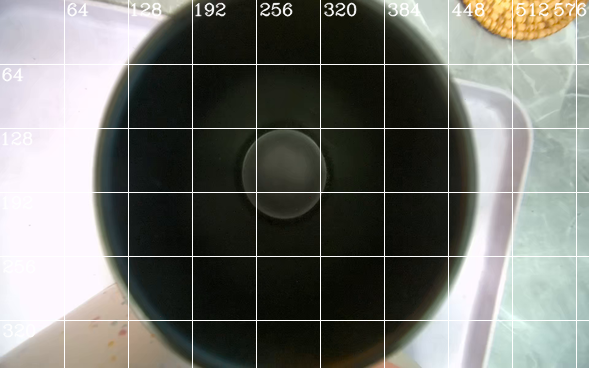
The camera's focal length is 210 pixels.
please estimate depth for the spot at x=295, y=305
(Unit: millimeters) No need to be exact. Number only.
73
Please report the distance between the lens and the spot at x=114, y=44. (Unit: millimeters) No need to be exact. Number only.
140
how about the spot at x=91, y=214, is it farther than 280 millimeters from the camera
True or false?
False
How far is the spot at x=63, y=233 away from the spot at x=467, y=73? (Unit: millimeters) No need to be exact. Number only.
311
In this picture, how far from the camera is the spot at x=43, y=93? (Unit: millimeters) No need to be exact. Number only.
141
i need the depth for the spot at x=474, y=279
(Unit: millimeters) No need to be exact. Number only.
157
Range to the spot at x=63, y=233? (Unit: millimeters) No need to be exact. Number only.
146
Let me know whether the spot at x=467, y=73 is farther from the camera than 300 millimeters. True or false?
False
